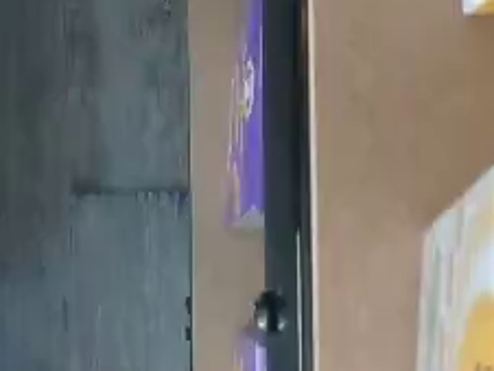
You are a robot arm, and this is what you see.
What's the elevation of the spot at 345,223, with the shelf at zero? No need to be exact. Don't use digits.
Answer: Zero centimetres.
